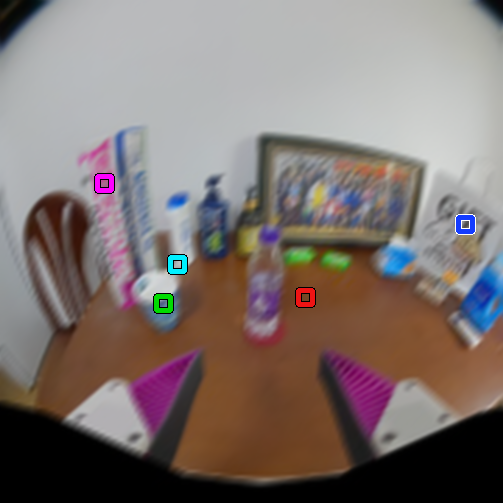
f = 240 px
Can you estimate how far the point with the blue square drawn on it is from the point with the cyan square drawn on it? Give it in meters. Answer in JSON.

{"estimate_m": 0.887}

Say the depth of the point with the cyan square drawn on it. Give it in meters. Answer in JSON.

{"estimate_m": 0.660}

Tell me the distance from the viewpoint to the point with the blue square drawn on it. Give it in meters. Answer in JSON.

{"estimate_m": 0.532}

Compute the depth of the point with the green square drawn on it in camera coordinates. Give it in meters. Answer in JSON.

{"estimate_m": 0.420}

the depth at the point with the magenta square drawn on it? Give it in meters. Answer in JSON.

{"estimate_m": 0.379}

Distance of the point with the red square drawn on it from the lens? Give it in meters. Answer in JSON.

{"estimate_m": 0.589}

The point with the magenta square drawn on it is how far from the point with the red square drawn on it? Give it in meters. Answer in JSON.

{"estimate_m": 0.518}

